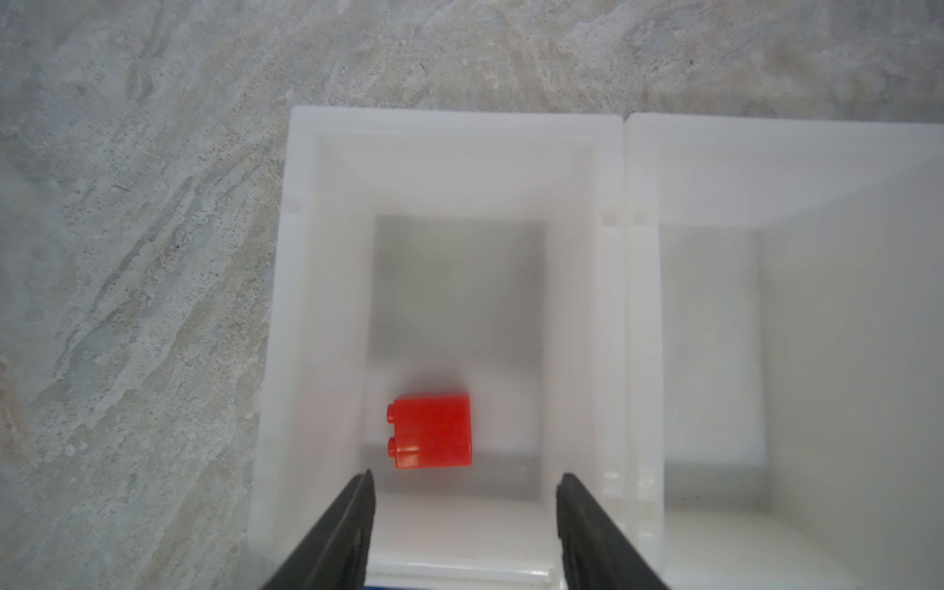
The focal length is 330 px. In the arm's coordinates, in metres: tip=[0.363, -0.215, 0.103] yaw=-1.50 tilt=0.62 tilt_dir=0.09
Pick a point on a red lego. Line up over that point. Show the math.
Red lego: at (431, 429)
Going straight down, the gripper lands at: (467, 429)
Gap right in the image ≈ -0.018 m
Gap up in the image ≈ 0.000 m
Image right, in the arm's axes = (cos(yaw), sin(yaw)) = (cos(-1.50), sin(-1.50)) = (0.071, -0.997)
Image up, in the arm's axes = (-sin(yaw), cos(yaw)) = (0.997, 0.071)
Move = gap right * image right + gap up * image up = -0.018 * (0.071, -0.997) + 0.000 * (0.997, 0.071) = (-0.001, 0.018) m
Target = tip + move = (0.363, -0.215) + (-0.001, 0.018) = (0.362, -0.197) m
Length of the move = sqrt((-0.001)^2 + 0.018^2) = 0.018 m
Lined up before the move (within 0.02 m)? 0.018 < 0.02, so yes
